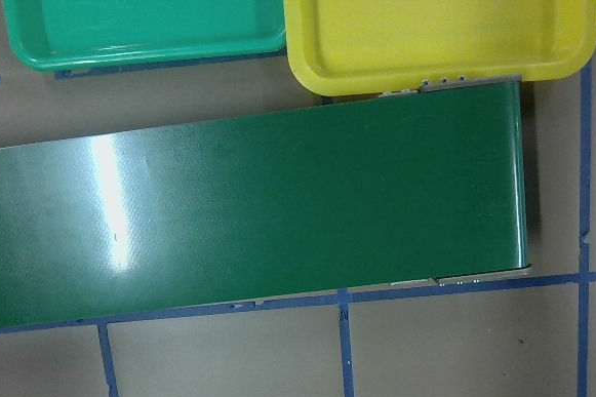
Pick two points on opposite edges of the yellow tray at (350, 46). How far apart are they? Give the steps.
True size: about 26.0 cm
Edges: (288, 47), (594, 47)
Size in the image = 594 - 288 = 306 px
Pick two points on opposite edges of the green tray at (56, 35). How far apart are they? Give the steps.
True size: about 23.9 cm
Edges: (9, 35), (284, 35)
Size in the image = 284 - 9 = 275 px
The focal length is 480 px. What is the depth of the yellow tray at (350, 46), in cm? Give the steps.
Distance = focal length * true size / size in the image = 480 * 26.0 / 306 = 40.8 cm
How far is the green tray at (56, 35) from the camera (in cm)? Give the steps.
Distance = focal length * true size / size in the image = 480 * 23.9 / 275 = 41.7 cm
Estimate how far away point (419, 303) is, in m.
0.479
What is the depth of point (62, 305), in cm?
40.9
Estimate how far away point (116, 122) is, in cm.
45.0
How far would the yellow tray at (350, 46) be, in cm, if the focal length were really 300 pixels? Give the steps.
Distance = focal length * true size / size in the image = 300 * 26.0 / 306 = 25.5 cm
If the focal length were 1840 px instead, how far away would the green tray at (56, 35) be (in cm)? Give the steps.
Distance = focal length * true size / size in the image = 1840 * 23.9 / 275 = 159.9 cm
